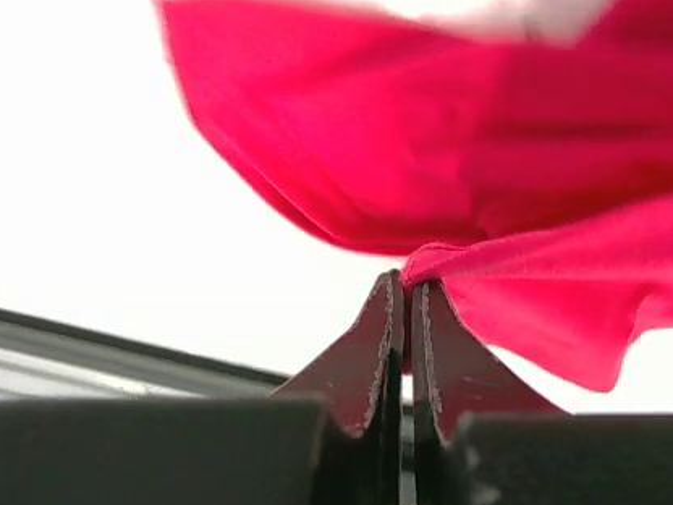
* **the spot at pixel (634, 394) distance to camera:** 30.7 cm
* **distance from camera to the spot at pixel (644, 408):** 31.1 cm
* **measured depth of the spot at pixel (303, 347):** 35.1 cm
* **depth of the spot at pixel (303, 131):** 25.6 cm
* **the spot at pixel (80, 284) depth estimate:** 36.8 cm
